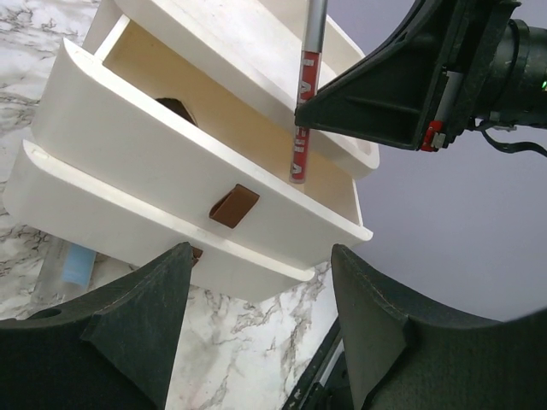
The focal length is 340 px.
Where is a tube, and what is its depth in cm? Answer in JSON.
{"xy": [308, 73], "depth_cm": 22.1}
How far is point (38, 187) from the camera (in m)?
0.221
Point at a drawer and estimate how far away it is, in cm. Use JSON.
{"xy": [171, 162], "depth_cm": 22.0}
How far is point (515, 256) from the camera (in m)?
0.565
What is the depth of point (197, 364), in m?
0.376
